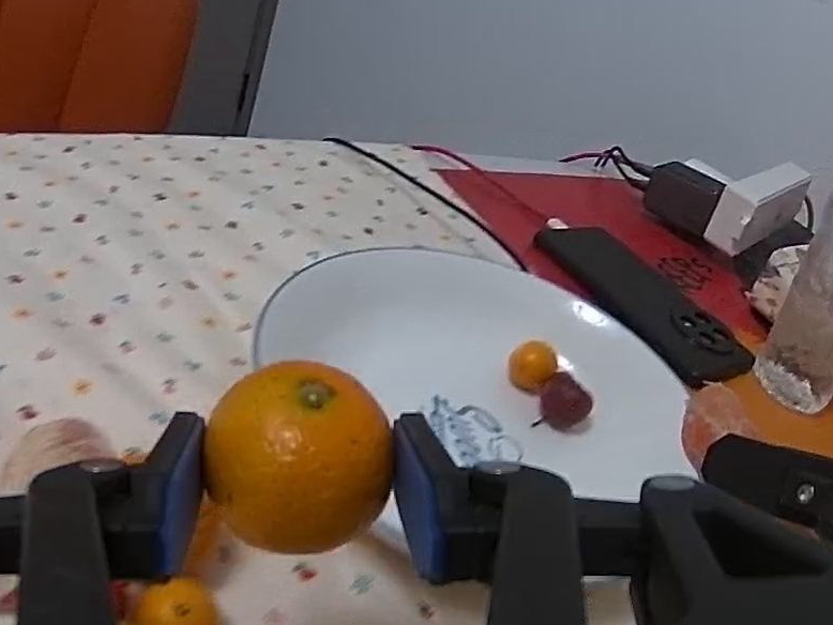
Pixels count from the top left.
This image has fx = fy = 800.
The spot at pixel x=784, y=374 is 0.017m above the table.
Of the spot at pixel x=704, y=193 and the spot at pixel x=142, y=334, the spot at pixel x=704, y=193 is higher.
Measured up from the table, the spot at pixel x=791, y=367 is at 0.024m.
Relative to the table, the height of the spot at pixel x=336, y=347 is 0.016m.
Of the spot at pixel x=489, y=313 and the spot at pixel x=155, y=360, the spot at pixel x=155, y=360 is lower.
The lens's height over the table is 0.230m.
